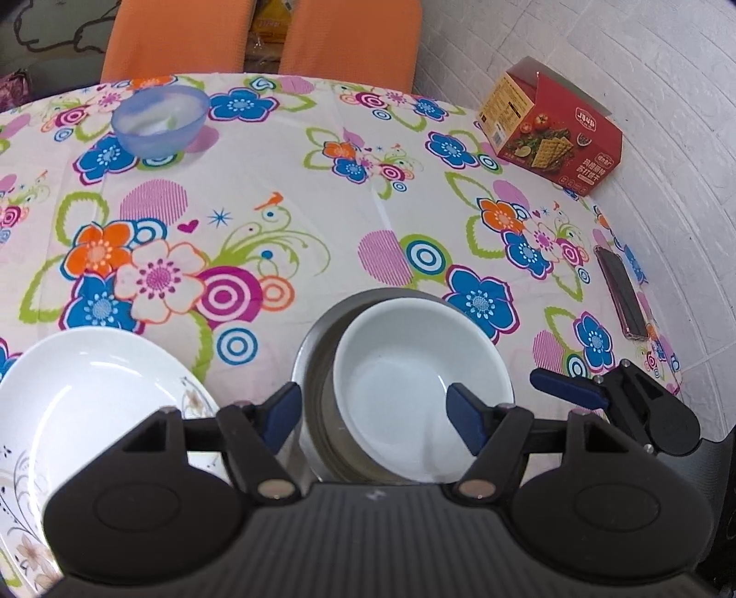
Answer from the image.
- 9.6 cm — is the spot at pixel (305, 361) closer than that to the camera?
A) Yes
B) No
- B
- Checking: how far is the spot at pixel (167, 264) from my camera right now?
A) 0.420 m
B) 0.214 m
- B
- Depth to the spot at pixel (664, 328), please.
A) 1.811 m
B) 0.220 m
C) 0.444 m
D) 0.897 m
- C
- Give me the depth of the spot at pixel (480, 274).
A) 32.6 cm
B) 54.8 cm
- A
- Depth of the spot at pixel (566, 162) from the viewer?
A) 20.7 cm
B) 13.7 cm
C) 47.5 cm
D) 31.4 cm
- C
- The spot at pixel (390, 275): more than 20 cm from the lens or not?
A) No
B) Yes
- B
